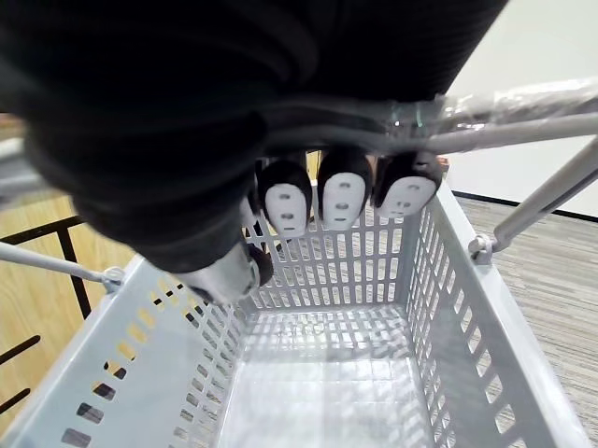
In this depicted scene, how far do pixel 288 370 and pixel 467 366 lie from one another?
21.7 centimetres

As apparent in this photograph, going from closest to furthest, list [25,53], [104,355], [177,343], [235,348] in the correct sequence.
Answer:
1. [25,53]
2. [104,355]
3. [177,343]
4. [235,348]

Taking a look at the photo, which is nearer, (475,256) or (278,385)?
(475,256)

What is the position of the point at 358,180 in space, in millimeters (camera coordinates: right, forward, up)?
(18, 77, 15)

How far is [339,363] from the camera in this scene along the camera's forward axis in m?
0.326

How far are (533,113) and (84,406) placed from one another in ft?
0.783

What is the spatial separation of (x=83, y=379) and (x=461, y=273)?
0.229 m

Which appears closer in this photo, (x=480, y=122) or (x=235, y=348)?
(x=480, y=122)

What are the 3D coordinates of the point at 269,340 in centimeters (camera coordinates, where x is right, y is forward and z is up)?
(-2.9, 36.2, -13.5)

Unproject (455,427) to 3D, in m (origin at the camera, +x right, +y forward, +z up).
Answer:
(0.109, 0.186, -0.128)

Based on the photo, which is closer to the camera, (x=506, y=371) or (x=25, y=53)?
(x=25, y=53)

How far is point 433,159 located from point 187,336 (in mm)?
256

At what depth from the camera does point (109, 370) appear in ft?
0.595

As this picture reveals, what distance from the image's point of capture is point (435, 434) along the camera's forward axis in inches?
9.95

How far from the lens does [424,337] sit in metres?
0.277

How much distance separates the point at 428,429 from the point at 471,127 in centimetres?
29.6

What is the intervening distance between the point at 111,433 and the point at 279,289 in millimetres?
221

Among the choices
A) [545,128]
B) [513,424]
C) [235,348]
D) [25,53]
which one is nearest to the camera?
[25,53]

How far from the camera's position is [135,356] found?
0.202 metres

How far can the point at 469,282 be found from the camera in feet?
0.495

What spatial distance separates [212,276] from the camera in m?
0.083

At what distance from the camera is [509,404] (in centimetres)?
11.6

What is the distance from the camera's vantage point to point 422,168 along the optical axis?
0.077 metres
